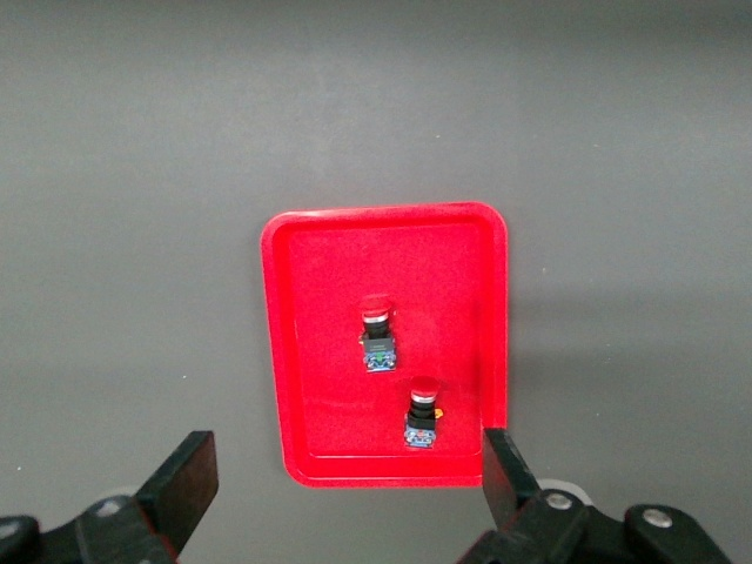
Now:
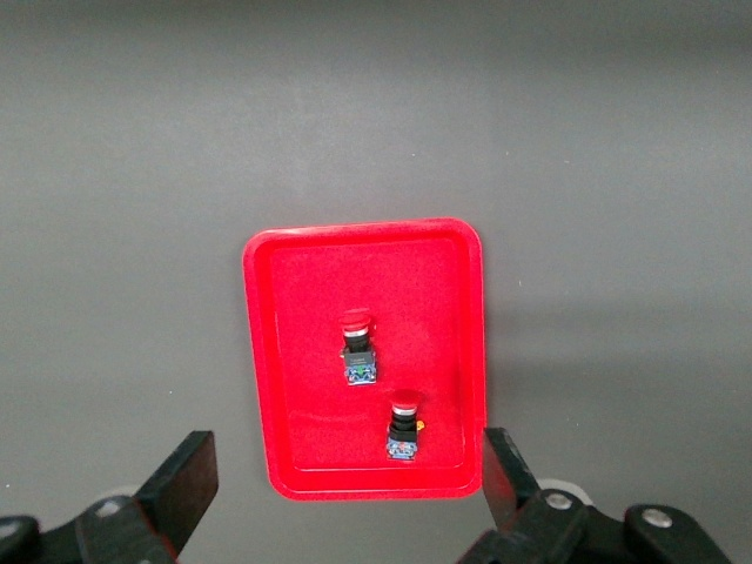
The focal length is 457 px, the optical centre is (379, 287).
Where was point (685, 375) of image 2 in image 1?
[709, 365]
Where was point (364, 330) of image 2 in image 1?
[384, 316]
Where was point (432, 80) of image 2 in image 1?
[460, 58]
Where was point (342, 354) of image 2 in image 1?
[361, 340]
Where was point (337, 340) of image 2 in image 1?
[356, 325]
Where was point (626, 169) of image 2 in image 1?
[658, 154]
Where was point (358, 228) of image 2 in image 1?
[381, 211]
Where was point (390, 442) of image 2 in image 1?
[408, 429]
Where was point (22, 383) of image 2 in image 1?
[33, 366]
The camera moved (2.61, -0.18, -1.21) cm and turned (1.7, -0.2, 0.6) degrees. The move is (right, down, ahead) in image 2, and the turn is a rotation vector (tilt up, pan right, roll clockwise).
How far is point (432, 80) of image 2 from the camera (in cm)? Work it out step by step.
In image 1: (460, 58)
Lens distortion: small
Without the rotation = (460, 58) rotated by (-1.7, 0.2, -0.6) degrees = (458, 74)
Disparity in x = 458 - 432 = 26 px
Pixels from centre = 458 - 379 = 79 px
Depth = (focal length * move right - pixels from centre * move ahead) / disparity = (457 * 2.61 - 79 * (-1.21)) / 26 = (1192.77 - (-95.59)) / 26 = 1288.36 / 26 = 49.6 cm
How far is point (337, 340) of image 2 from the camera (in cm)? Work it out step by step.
In image 1: (356, 325)
Lens distortion: small
Without the rotation = (356, 325) rotated by (-1.7, 0.2, -0.6) degrees = (358, 339)
Disparity in x = 358 - 337 = 21 px
Pixels from centre = 358 - 379 = -21 px
Depth = (focal length * move right - pixels from centre * move ahead) / disparity = (457 * 2.61 - (-21) * (-1.21)) / 21 = (1192.77 - 25.41) / 21 = 1167.36 / 21 = 55.6 cm
